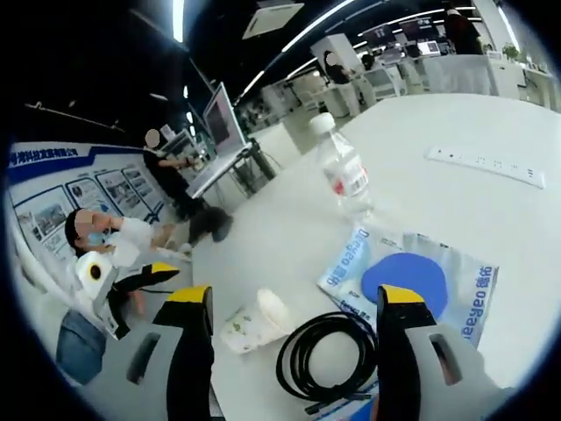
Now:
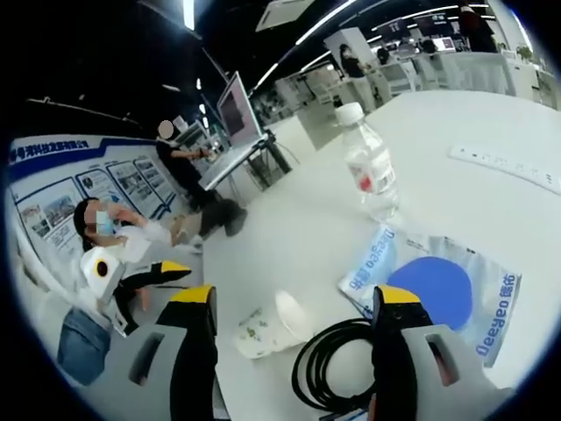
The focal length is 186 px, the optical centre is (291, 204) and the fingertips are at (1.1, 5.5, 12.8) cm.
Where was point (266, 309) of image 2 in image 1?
[249, 305]
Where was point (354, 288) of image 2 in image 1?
[331, 284]
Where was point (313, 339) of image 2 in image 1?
[295, 333]
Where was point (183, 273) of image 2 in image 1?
[173, 273]
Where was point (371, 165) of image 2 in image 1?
[342, 170]
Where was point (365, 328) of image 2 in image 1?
[343, 321]
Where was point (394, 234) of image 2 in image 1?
[369, 233]
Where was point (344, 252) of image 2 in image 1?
[323, 251]
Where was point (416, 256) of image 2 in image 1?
[390, 253]
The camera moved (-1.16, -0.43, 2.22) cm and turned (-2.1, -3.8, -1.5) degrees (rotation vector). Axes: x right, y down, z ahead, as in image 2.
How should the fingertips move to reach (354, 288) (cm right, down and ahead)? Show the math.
Match in image 1: (331, 284)
Lens distortion: too large to triangulate
Estimated depth ≈ 19.9 cm
Right of the camera ≈ 7.7 cm
Down from the camera ≈ 10.1 cm
Offset = (right, down, depth) - fingertips = (7.7, 10.1, 19.9) - (1.1, 5.5, 12.8) = (6.6, 4.6, 7.1) cm
Is that point where the fingertips would close? no
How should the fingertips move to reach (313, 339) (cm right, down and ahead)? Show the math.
Match in image 1: (295, 333)
Lens distortion: too large to triangulate
Estimated depth ≈ 17.2 cm
Right of the camera ≈ 2.6 cm
Down from the camera ≈ 15.6 cm
Offset = (right, down, depth) - fingertips = (2.6, 15.6, 17.2) - (1.1, 5.5, 12.8) = (1.5, 10.1, 4.4) cm
Is that point where the fingertips would close? no
